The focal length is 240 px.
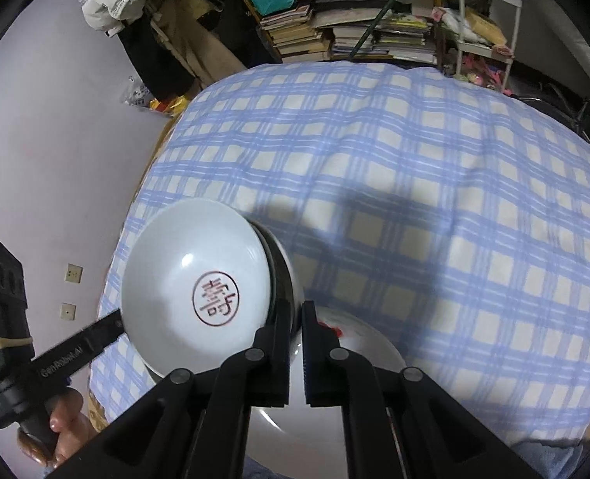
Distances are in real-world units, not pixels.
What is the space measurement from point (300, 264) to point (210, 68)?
3.369 ft

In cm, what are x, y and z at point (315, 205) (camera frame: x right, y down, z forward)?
(2.1, -3.5, 24.3)

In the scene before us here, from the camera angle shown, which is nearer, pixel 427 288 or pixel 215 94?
pixel 427 288

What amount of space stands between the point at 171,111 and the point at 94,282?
3.010 feet

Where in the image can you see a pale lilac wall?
[61,144]

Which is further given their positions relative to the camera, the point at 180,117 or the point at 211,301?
the point at 180,117

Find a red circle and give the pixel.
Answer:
(216, 299)

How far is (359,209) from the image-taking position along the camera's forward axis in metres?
0.227

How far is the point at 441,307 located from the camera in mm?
178

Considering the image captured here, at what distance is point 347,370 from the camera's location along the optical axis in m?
0.067

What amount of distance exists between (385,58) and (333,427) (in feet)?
3.545

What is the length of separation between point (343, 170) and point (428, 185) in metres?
0.091

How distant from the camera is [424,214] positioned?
0.206 m

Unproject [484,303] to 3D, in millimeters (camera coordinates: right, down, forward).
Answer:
(175, 58, 163)

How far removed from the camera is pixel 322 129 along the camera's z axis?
0.897 ft

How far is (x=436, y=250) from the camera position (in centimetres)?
19.3

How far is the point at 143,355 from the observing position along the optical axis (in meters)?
0.125

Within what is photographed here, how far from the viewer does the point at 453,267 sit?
18.2 cm

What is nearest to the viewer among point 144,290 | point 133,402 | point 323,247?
point 144,290
